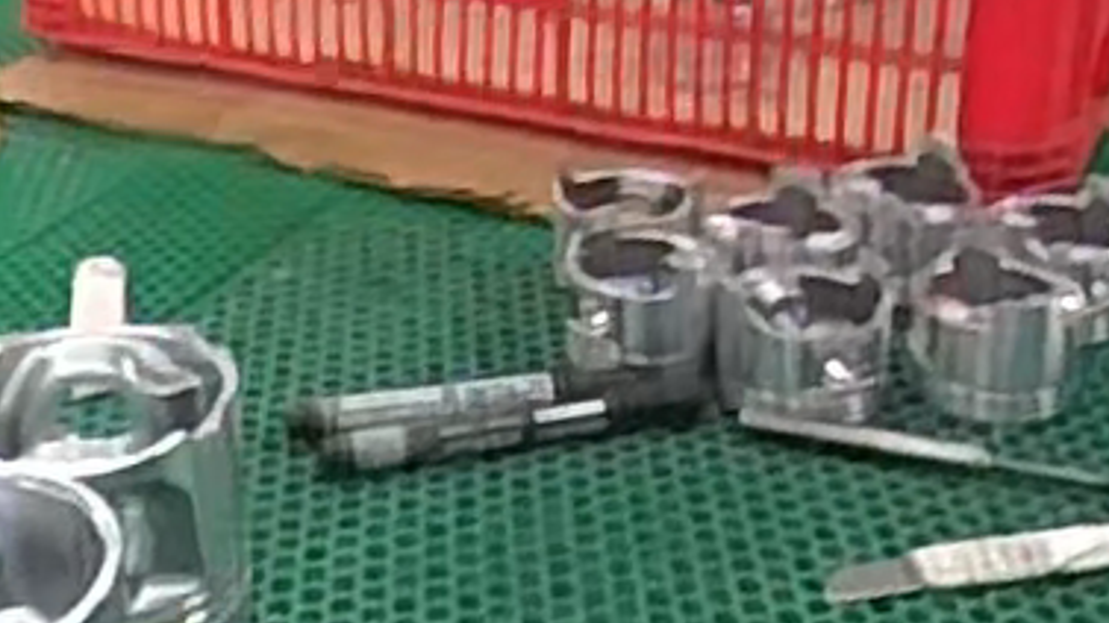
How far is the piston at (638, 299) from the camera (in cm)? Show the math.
Opposite edges: (558, 271), (717, 271)
True span ≈ 6.3 cm
Span in pixels = 717 - 558 = 159 px
Focal length ≈ 1900 px
Distance from the camera = focal length * true span / span in pixels = 1900 * 6.3 / 159 = 75.3 cm
